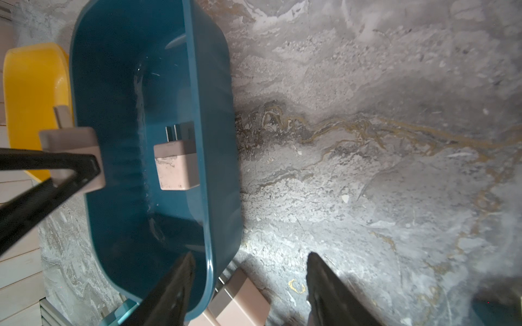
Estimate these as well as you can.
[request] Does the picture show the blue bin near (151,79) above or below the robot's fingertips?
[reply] Above.
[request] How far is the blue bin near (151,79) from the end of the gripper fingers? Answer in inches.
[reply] About 8.6 in.
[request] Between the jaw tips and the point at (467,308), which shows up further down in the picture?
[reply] The point at (467,308).
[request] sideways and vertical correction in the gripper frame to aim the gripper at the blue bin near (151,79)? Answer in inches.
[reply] Left by 4.7 in; up by 2.8 in.
